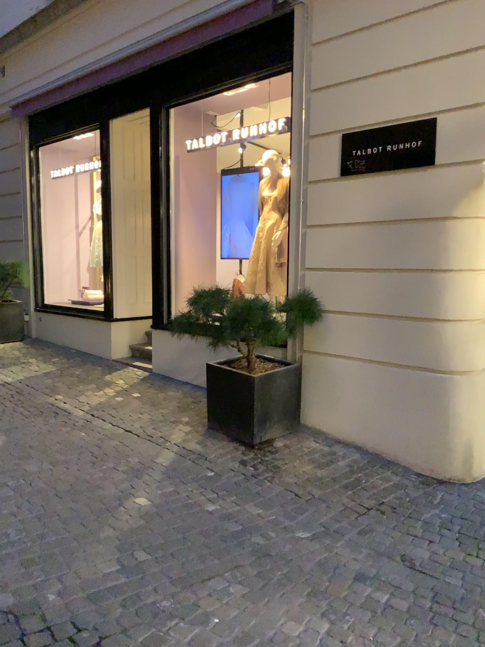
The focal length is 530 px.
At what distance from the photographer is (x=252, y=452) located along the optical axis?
424 centimetres

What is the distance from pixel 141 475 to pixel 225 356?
1338mm

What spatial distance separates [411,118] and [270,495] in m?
2.92

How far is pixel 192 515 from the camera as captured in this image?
316cm

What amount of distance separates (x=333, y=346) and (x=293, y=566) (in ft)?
7.31

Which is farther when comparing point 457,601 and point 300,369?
point 300,369

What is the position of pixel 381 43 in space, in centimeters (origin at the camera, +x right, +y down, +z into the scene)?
(108, -211, 413)

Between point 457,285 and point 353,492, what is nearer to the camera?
point 353,492

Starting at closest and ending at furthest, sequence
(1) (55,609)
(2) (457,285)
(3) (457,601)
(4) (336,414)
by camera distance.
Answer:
1. (1) (55,609)
2. (3) (457,601)
3. (2) (457,285)
4. (4) (336,414)

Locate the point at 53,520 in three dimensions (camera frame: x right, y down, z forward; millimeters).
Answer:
(-1031, 1117, 2926)

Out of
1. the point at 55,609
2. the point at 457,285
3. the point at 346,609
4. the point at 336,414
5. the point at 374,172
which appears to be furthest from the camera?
the point at 336,414

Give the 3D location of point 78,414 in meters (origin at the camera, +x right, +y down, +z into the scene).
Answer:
(-1.49, 0.90, 4.89)

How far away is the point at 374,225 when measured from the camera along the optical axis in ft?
14.1

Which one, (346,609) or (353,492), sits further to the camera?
(353,492)

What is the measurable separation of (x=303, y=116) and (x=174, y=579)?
3.79 meters

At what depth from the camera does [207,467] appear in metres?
3.92

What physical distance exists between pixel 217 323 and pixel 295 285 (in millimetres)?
949

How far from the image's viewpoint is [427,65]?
3893 mm

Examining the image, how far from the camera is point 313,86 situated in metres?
4.61

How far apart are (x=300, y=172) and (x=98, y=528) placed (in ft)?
10.8

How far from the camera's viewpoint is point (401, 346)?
13.8 feet

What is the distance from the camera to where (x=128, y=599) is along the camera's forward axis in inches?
90.7

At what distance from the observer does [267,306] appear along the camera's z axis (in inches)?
159
